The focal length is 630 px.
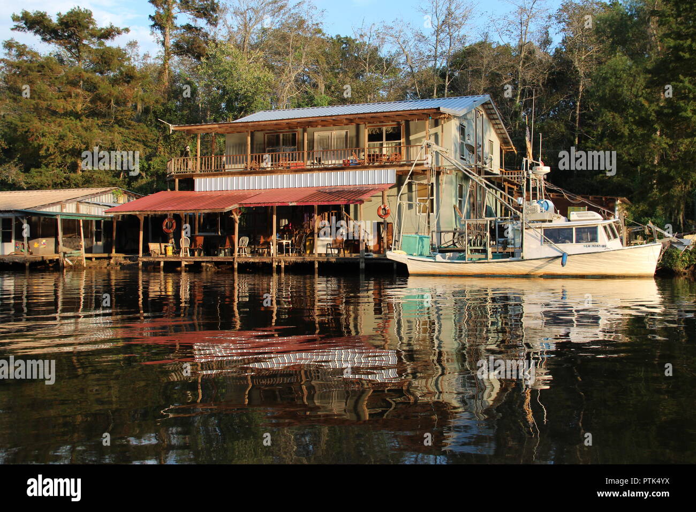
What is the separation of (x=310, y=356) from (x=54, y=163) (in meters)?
39.4

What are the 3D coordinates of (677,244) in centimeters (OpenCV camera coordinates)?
(1249, -44, 2400)

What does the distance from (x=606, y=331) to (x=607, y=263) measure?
11650mm

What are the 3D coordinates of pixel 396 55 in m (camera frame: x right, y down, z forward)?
(3.88, -15.86, 50.22)

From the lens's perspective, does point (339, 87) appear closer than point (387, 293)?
No

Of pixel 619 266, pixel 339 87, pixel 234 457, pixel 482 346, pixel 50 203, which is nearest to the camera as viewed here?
pixel 234 457

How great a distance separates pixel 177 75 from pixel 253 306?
132 feet

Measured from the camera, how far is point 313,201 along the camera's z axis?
1061 inches

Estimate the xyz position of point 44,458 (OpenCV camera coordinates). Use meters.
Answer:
(-2.43, 1.62, 5.08)

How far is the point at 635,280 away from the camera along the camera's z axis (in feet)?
71.0

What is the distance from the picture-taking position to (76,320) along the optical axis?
500 inches

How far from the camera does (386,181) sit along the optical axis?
95.2ft

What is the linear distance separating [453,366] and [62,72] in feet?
143

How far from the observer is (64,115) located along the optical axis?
143 ft

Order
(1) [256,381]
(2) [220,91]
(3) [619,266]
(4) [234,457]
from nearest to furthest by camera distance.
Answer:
(4) [234,457] → (1) [256,381] → (3) [619,266] → (2) [220,91]

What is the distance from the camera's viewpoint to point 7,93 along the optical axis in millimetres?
47406

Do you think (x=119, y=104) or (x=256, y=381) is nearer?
(x=256, y=381)

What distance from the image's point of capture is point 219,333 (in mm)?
10852

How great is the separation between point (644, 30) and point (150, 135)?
109ft

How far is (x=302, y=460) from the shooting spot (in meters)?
5.02

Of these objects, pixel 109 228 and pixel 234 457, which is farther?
pixel 109 228

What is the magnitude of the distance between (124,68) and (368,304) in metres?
36.5
